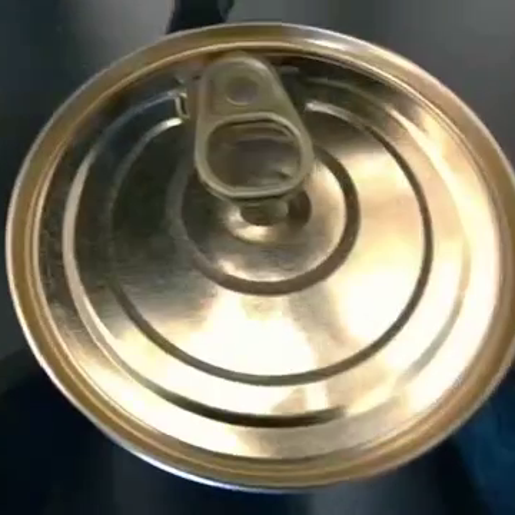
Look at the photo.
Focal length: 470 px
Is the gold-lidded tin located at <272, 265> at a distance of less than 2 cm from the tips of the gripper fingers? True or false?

False

